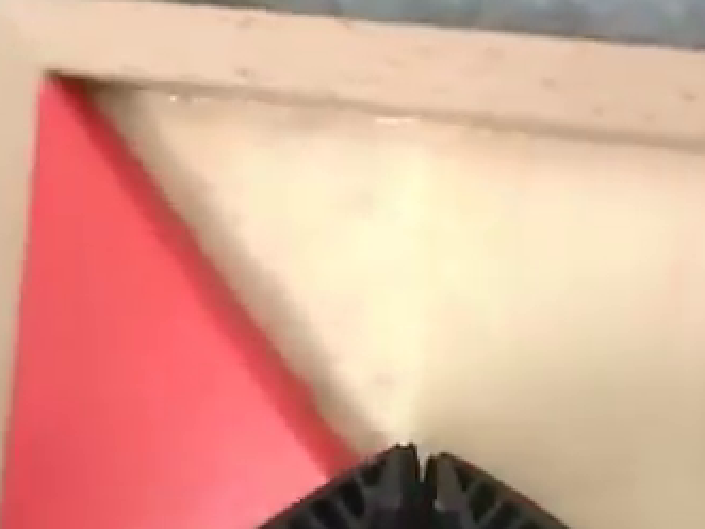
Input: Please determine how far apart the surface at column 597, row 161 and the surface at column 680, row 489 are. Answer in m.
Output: ~0.042 m
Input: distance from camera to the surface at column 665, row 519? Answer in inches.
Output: 4.6 in, roughly.
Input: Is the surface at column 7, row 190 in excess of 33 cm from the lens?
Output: nope
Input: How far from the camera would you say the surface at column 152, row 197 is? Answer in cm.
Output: I'd estimate 13.7 cm.
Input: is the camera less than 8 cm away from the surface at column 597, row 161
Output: nope
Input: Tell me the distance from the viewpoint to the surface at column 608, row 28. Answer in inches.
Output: It's about 4.6 in away.
